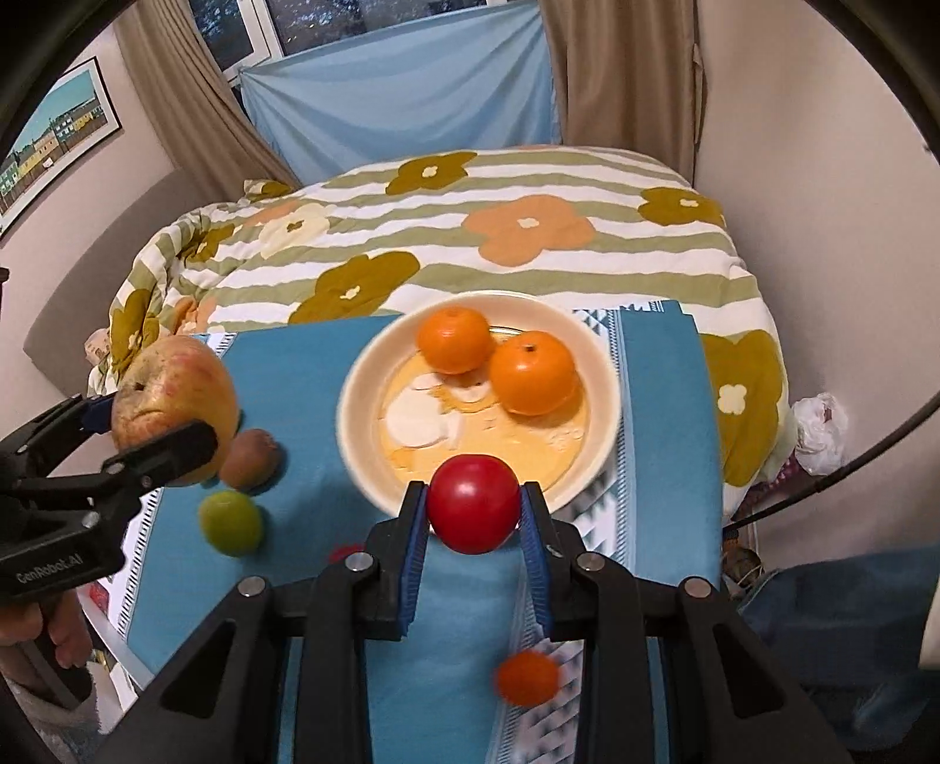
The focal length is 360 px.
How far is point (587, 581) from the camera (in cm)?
6.8
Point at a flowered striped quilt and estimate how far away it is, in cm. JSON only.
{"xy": [569, 226], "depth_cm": 68.7}
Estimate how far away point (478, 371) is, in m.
0.288
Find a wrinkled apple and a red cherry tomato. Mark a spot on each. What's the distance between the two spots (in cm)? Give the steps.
Wrinkled apple: at (177, 383), depth ≈ 11.0 cm
Red cherry tomato: at (474, 499), depth ≈ 10.5 cm
Gap in the image plane ≈ 12.5 cm
Depth gap = 11.0 - 10.5 = 0.5 cm
Distance = √(gap in the image plane² + depth gap²) = √(12.5² + 0.5²) = 12.5 cm
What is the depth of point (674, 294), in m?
0.528
